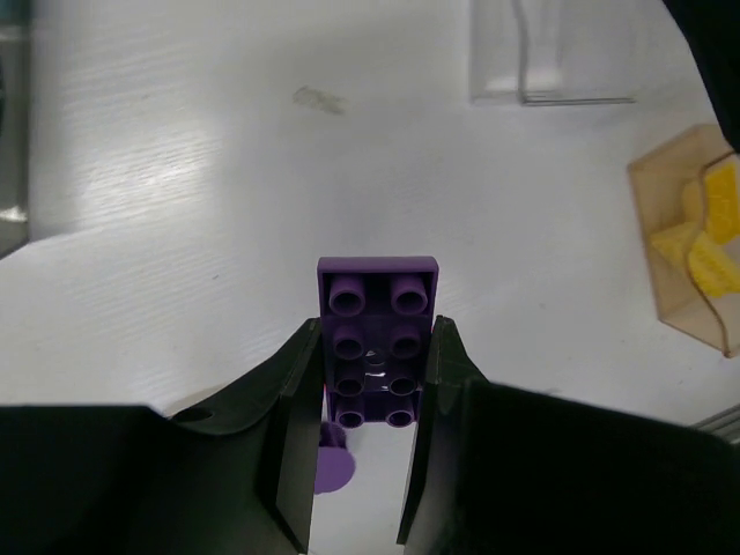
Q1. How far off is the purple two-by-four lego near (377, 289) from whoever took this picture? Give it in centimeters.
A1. 12.3cm

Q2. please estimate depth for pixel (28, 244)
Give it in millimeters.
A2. 253mm

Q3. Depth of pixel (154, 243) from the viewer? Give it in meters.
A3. 0.271m

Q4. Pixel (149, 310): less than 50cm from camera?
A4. yep

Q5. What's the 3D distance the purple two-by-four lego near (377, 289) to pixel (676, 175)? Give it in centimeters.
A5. 34.8cm

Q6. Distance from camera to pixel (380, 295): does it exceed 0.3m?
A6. nope

